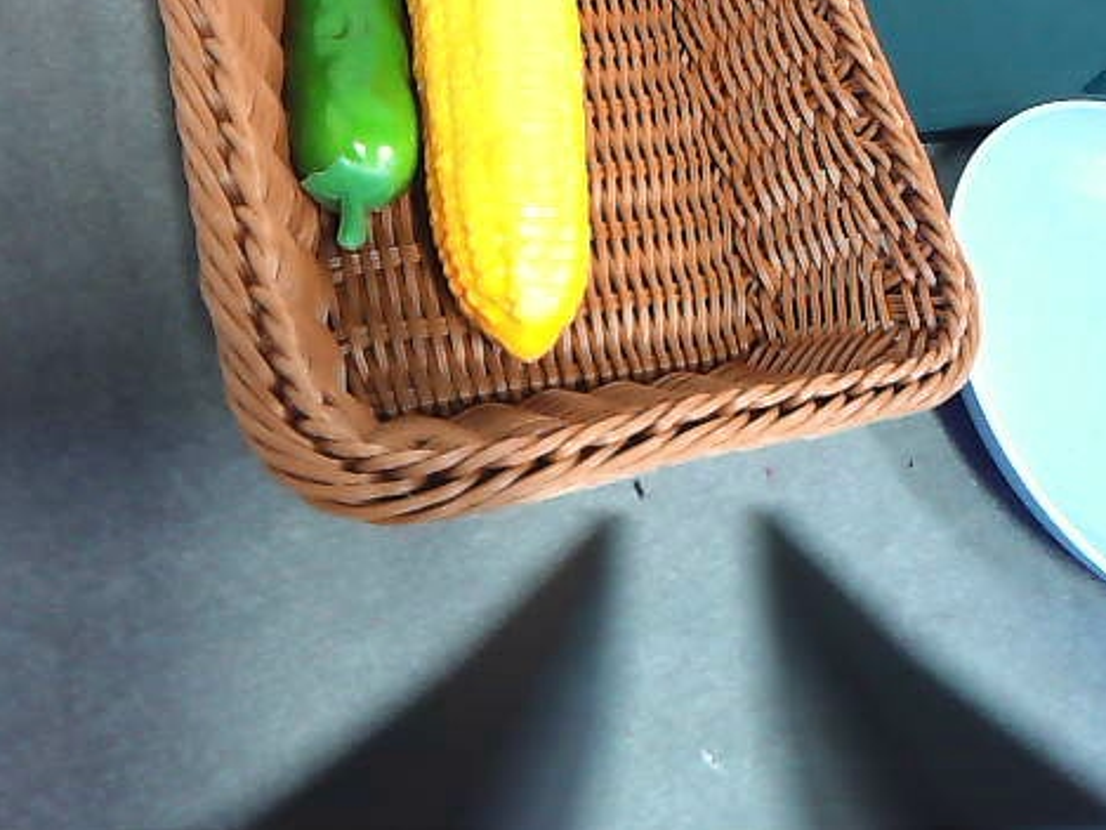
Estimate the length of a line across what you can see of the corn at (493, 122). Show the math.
True size ≈ 4.2 cm
Opposite edges: (425, 130), (582, 112)
Size in the image = sqrt((582 - 425)^2 + (130 - 112)^2) = 158 px
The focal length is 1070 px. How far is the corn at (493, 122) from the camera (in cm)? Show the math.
Distance = focal length * true size / size in the image = 1070 * 4.2 / 158 = 28.4 cm
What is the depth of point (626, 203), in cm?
33.5
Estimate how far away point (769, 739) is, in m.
0.294
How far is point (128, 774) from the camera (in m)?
0.236
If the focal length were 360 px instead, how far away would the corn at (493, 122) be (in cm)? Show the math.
Distance = focal length * true size / size in the image = 360 * 4.2 / 158 = 9.6 cm
